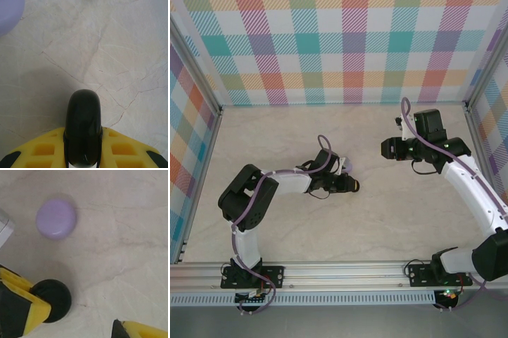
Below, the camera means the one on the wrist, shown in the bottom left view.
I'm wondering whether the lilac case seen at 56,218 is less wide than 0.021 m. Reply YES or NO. NO
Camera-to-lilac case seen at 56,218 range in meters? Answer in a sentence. The distance between the lens and the lilac case seen at 56,218 is 0.35 m.
